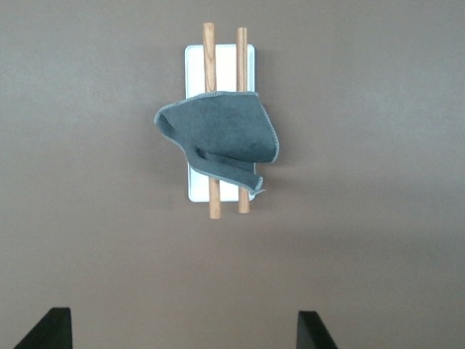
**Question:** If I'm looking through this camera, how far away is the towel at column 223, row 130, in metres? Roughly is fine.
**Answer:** 0.47 m.

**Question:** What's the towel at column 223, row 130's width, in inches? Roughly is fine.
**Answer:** 4 in.

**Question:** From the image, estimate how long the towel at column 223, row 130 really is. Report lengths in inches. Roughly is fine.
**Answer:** 7 in.

